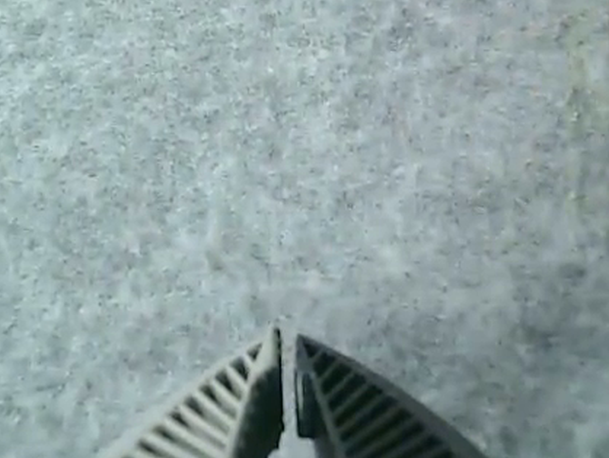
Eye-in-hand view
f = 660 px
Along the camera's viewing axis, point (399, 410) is 10.4 cm out.
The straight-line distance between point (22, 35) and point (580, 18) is 19.1 cm.
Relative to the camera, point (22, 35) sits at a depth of 24.4 cm.
